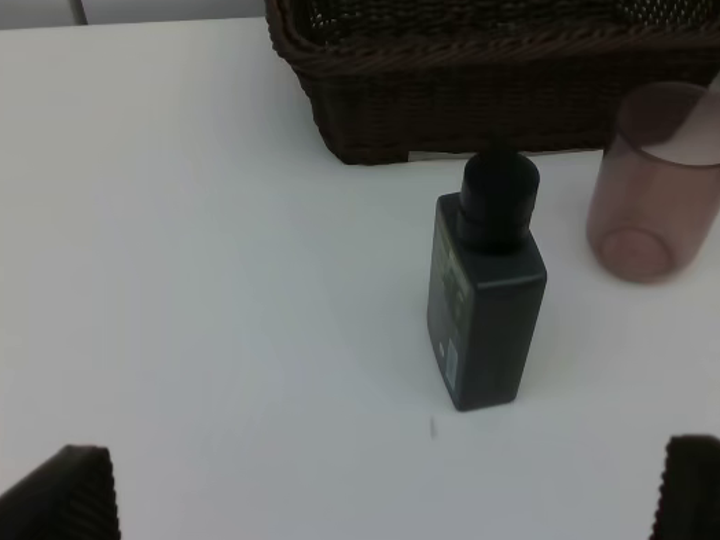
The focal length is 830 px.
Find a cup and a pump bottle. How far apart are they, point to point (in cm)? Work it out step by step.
Cup: pixel (667, 183), depth ≈ 42.1 cm
Pump bottle: pixel (485, 294), depth ≈ 35.7 cm
Gap across the image ≈ 11.3 cm
Depth gap = 42.1 - 35.7 = 6.4 cm
Distance = sqrt(gap across the image^2 + depth gap^2) = sqrt(11.3^2 + 6.4^2) = 13.0 cm
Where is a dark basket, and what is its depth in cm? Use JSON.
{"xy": [509, 95], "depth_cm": 50.3}
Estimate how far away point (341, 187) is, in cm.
54.1
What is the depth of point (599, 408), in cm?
43.1
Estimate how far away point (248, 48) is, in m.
0.643
